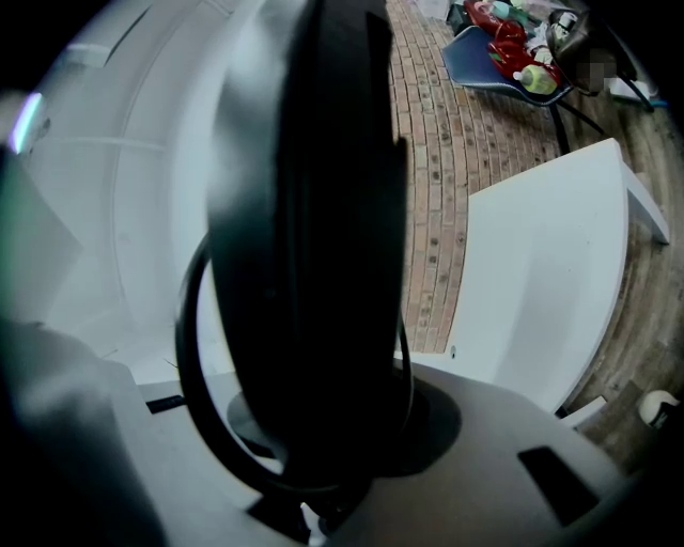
farther item, point [455, 207] vs point [408, 298]	Point [408, 298].
depth of point [468, 300]	0.71 m.
point [467, 175] z-depth	0.67 m.
